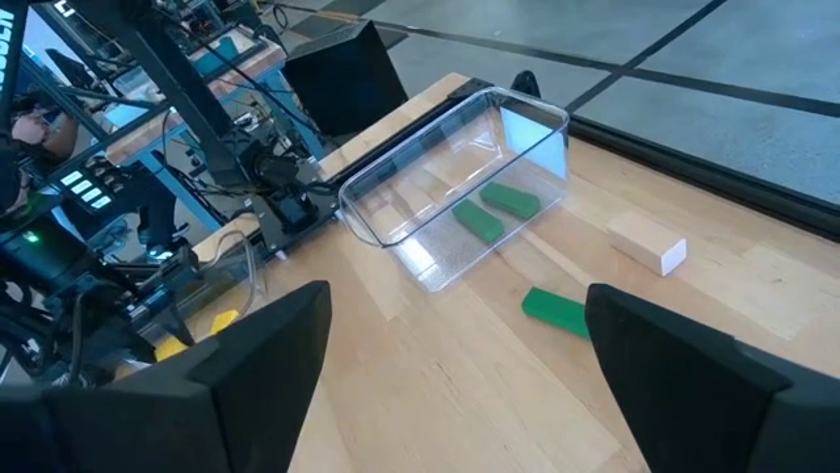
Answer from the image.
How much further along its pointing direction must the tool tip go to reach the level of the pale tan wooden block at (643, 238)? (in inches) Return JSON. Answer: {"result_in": 10.1}
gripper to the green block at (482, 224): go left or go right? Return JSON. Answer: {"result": "right"}
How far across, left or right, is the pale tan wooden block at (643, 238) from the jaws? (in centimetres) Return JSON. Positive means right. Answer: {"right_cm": 19.4}
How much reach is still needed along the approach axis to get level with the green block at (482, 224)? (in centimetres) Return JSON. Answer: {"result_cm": 32.6}
